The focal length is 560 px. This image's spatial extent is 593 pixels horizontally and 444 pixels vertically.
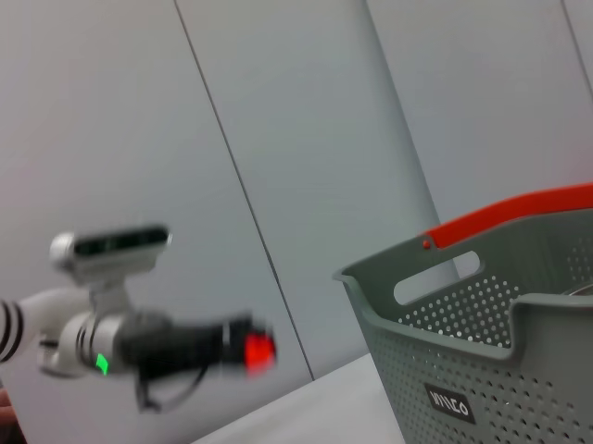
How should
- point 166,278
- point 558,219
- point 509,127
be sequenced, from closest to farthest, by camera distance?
point 558,219, point 509,127, point 166,278

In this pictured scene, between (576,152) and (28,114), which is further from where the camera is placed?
(28,114)

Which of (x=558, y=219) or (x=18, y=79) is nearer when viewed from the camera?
(x=558, y=219)

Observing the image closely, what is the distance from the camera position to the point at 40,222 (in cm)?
76.2

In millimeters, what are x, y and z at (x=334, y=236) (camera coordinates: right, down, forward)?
(51, 19, 891)

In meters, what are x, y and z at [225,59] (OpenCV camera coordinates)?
(-0.114, -0.245, 0.838)

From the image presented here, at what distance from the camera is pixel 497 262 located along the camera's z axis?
0.63 meters

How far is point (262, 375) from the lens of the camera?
2.790ft

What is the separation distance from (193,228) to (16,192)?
9.28 inches

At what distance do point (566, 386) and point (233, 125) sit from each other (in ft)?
2.11

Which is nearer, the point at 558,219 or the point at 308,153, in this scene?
the point at 558,219

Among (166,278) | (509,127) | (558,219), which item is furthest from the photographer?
(166,278)

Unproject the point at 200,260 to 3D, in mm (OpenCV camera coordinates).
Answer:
(-150, 53, 825)

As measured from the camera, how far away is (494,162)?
0.76 meters

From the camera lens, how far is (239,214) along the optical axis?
844 millimetres

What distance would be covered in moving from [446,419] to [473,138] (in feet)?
1.52

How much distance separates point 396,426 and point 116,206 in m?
0.47

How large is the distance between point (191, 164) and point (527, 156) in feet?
1.50

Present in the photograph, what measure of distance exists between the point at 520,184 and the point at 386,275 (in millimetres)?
257

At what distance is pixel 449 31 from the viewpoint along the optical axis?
0.75m

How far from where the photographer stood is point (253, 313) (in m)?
0.85

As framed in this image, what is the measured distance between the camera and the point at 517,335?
0.999ft

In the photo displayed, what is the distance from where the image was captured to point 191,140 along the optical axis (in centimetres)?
82.3
